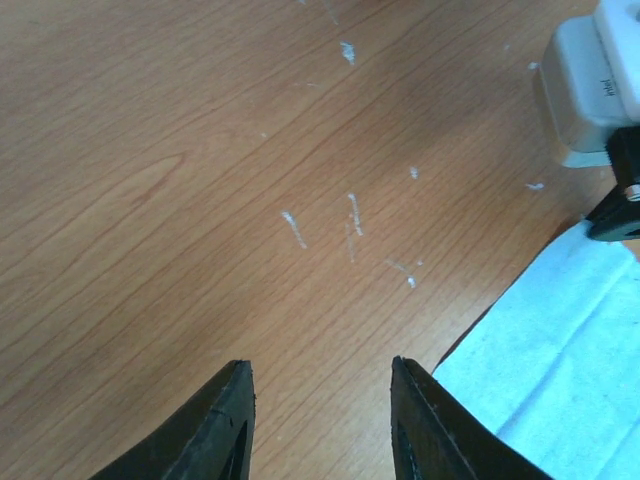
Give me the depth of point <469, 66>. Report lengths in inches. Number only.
8.4
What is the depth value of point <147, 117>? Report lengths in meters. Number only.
0.173
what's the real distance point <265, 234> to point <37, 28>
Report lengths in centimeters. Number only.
13.6
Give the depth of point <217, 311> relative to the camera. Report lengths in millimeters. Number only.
163
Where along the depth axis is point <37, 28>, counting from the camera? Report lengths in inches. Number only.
6.7
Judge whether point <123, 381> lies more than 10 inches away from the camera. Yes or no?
No.
